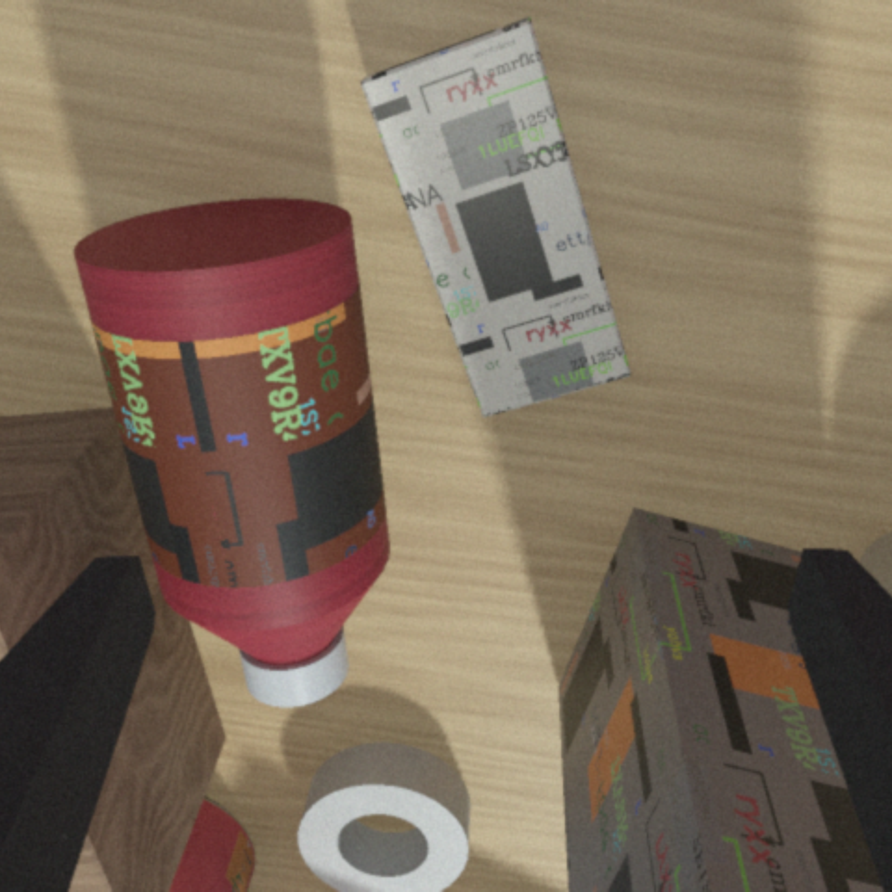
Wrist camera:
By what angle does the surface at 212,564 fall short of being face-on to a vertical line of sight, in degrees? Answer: About 9 deg
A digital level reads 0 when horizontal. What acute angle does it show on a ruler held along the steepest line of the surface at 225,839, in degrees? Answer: About 90 deg
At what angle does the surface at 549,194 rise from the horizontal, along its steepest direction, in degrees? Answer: About 0 deg
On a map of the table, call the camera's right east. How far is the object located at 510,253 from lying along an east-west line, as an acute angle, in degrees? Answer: About 71 deg
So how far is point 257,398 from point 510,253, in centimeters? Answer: About 7.5 centimetres
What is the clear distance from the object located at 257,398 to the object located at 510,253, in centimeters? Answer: About 1.4 centimetres
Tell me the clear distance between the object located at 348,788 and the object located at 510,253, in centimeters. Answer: About 13.6 centimetres
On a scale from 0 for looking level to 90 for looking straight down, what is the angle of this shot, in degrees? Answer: About 62 deg
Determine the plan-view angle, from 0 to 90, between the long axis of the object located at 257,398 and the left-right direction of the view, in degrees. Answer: About 86 deg
